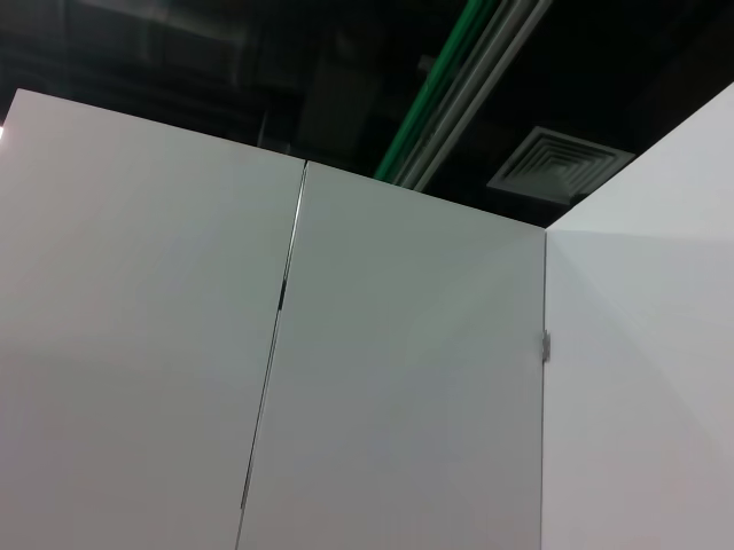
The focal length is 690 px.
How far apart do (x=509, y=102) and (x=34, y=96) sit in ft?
8.32

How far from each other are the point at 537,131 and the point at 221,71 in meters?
1.51

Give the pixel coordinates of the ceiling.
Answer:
(345, 80)

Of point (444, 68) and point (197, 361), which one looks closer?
point (197, 361)

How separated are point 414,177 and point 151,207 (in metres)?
2.75

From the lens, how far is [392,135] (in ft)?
11.54

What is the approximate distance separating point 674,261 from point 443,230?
0.35 metres

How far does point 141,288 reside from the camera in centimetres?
86.8

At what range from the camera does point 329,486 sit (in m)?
0.85

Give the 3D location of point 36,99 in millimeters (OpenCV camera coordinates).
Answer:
(-445, -234, 922)

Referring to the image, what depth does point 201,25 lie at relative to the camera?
2.94m

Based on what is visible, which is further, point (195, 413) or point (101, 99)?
point (101, 99)

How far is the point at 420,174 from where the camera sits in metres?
3.54

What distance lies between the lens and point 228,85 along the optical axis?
10.859ft

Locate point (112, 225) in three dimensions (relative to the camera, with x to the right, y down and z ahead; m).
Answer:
(-0.332, -0.065, 0.886)

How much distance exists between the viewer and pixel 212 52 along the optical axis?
310.5 centimetres

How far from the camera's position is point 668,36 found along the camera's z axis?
2654 mm

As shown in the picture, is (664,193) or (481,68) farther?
(481,68)
